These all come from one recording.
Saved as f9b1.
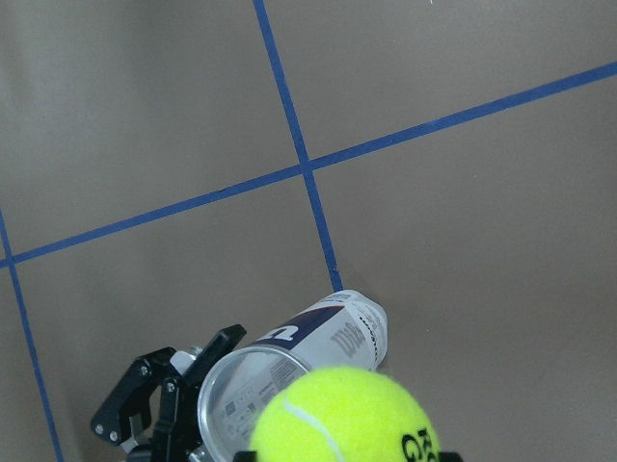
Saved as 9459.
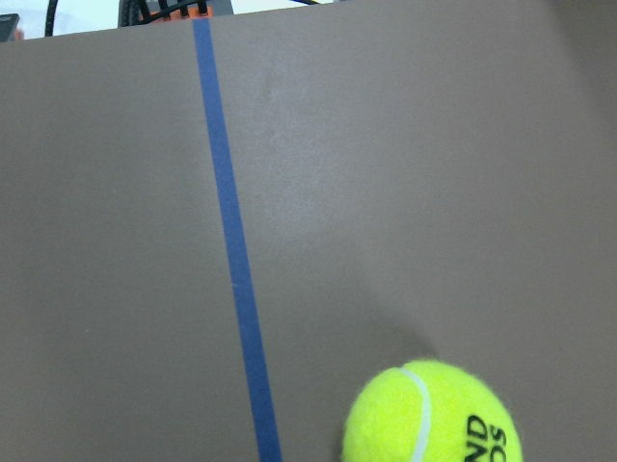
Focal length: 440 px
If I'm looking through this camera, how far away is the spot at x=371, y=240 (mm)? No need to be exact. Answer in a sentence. Looking through the camera, the spot at x=371, y=240 is about 234 millimetres away.
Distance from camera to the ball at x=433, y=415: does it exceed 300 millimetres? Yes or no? no
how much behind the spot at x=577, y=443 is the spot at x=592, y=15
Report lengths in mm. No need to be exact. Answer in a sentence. The difference in camera distance, the spot at x=592, y=15 minus the spot at x=577, y=443, is 95 millimetres.
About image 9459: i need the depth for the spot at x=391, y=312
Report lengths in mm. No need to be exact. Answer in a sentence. Seen from the camera, the spot at x=391, y=312 lies at a depth of 222 millimetres.
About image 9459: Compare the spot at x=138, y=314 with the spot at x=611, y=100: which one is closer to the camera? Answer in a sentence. Between the spot at x=138, y=314 and the spot at x=611, y=100, the one more in the foreground is the spot at x=138, y=314.
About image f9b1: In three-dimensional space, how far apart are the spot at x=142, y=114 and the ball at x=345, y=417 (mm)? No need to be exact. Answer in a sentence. The segment joining the spot at x=142, y=114 and the ball at x=345, y=417 has a length of 435 millimetres.
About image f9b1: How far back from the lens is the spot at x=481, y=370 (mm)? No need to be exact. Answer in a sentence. The spot at x=481, y=370 appears at a camera distance of 397 millimetres.
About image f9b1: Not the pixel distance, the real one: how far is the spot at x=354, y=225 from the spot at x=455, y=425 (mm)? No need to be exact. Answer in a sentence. Going straight from the spot at x=354, y=225 to the spot at x=455, y=425 covers 206 millimetres.
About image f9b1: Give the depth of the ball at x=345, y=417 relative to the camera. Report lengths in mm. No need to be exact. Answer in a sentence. The distance between the lens and the ball at x=345, y=417 is 138 millimetres.
